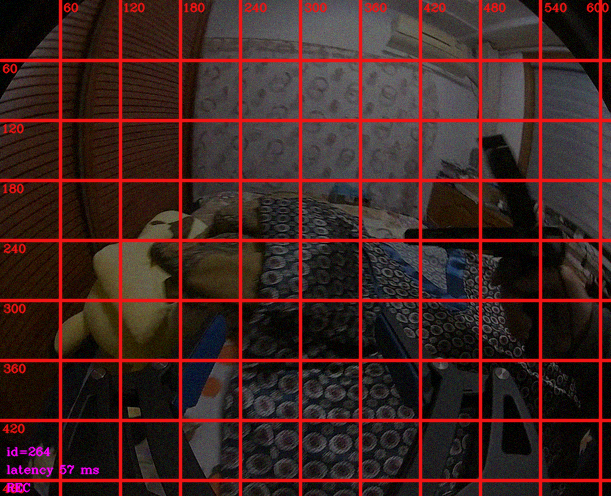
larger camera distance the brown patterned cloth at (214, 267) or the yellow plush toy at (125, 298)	yellow plush toy
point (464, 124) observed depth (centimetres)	158
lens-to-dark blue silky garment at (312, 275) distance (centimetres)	21
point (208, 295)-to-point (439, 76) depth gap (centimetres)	118
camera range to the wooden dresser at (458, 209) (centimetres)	161
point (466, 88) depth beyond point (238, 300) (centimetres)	119
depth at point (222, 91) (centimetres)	150
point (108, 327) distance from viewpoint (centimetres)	27
